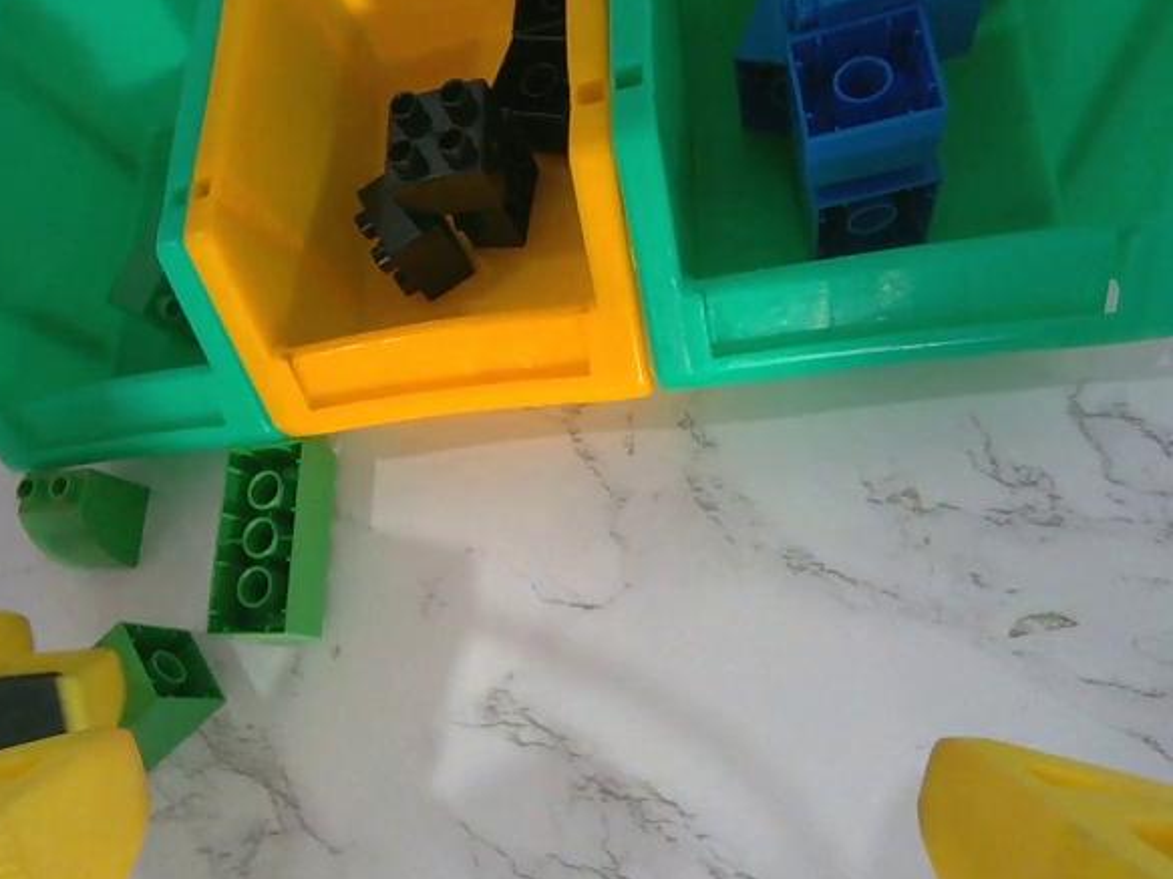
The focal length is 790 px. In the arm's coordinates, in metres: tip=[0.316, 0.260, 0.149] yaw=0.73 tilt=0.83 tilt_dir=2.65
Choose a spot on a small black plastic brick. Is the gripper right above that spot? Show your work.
Small black plastic brick: at (419, 252)
Where the gripper would land: (706, 761)
Error right in the image ≈ -0.076 m
Error up in the image ≈ 0.152 m
Image right, in the arm's axes = (cos(yaw), sin(yaw)) = (cos(0.73), sin(0.73)) = (0.745, 0.667)
Image up, in the arm's axes = (-sin(yaw), cos(yaw)) = (-0.667, 0.745)
Move = error right × image right + error up × image up = -0.076 × (0.745, 0.667) + 0.152 × (-0.667, 0.745) = (-0.158, 0.063) m
Target = tip + move = (0.316, 0.260) + (-0.158, 0.063) = (0.158, 0.323) m
Distance to move = √((-0.158)² + 0.063²) = 0.170 m
Lined up (within 0.02 m)? 0.170 ≥ 0.02, so no
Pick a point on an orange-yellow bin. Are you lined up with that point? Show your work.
Orange-yellow bin: at (343, 353)
Where the gripper would land: (706, 761)
Error right in the image ≈ -0.089 m
Error up in the image ≈ 0.111 m
Image right, in the arm's axes = (cos(yaw), sin(yaw)) = (cos(0.73), sin(0.73)) = (0.745, 0.667)
Image up, in the arm's axes = (-sin(yaw), cos(yaw)) = (-0.667, 0.745)
Move = error right × image right + error up × image up = -0.089 × (0.745, 0.667) + 0.111 × (-0.667, 0.745) = (-0.140, 0.023) m
Target = tip + move = (0.316, 0.260) + (-0.140, 0.023) = (0.176, 0.283) m
Distance to move = √((-0.140)² + 0.023²) = 0.142 m
Lined up (within 0.02 m)? 0.142 ≥ 0.02, so no
